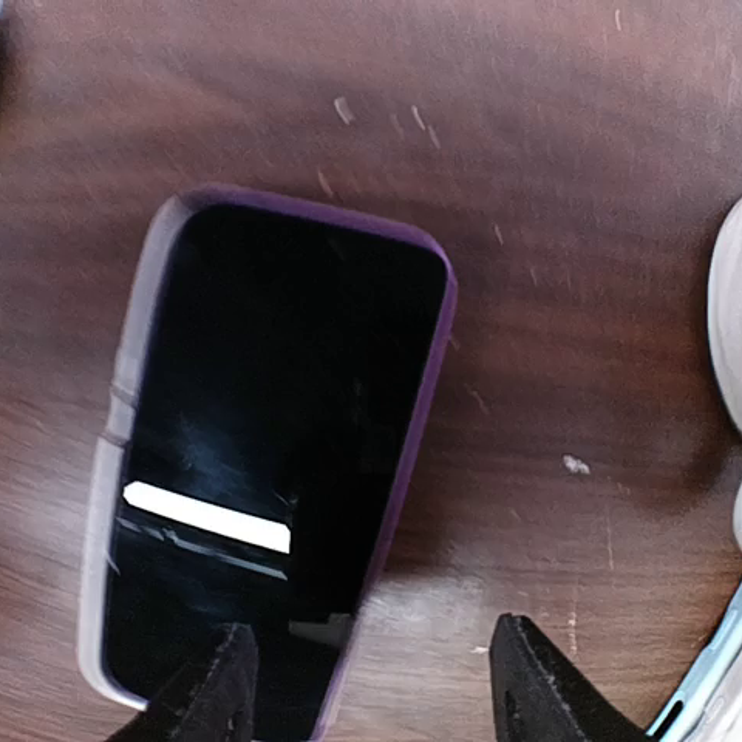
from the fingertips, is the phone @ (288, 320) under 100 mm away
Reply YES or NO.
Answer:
YES.
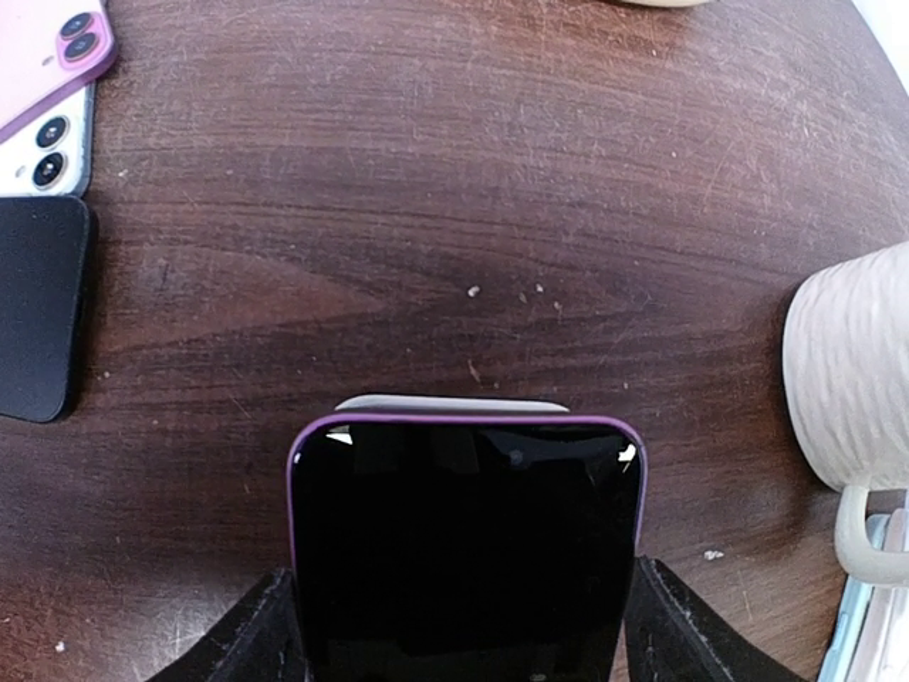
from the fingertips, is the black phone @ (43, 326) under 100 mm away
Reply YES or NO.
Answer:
NO.
